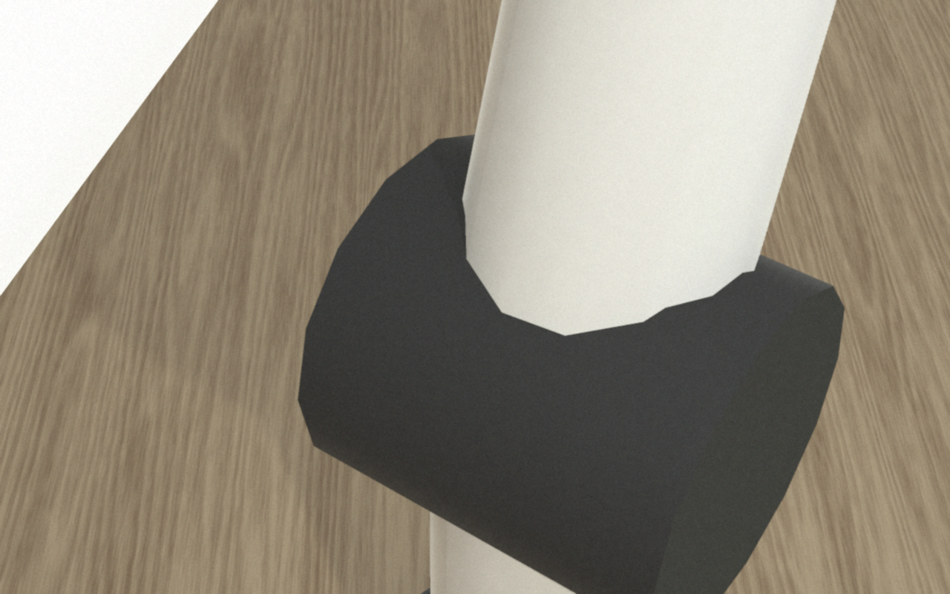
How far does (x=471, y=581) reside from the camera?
46.3cm

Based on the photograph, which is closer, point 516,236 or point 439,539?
point 516,236

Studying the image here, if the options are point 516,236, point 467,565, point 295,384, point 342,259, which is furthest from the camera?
point 295,384

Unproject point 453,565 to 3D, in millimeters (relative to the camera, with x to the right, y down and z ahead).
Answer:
(-7, 80, 468)

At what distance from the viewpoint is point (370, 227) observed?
1.389ft

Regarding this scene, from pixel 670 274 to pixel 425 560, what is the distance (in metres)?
0.294

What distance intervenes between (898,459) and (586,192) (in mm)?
370

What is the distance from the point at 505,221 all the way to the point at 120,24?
9.79 inches

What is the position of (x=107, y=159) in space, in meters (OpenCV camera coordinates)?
(-0.200, -0.075, 0.851)

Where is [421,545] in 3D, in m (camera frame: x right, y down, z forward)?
(-0.022, 0.104, 0.655)

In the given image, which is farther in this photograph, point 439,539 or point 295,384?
point 295,384

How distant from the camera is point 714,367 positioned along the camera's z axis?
1.253ft

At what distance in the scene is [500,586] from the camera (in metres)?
0.454

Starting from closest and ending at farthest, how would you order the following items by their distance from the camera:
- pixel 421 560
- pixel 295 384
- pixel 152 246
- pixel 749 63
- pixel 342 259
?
pixel 749 63 < pixel 342 259 < pixel 421 560 < pixel 295 384 < pixel 152 246

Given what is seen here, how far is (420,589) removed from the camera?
63.8 cm

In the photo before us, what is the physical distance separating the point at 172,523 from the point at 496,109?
333 millimetres

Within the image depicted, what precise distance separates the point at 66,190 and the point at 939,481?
59.0 cm

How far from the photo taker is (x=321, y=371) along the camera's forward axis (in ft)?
1.405

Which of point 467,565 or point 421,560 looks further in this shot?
point 421,560

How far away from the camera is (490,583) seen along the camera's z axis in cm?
45.5

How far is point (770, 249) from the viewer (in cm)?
80.3

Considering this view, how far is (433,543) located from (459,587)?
20 mm

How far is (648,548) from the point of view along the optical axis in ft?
1.263
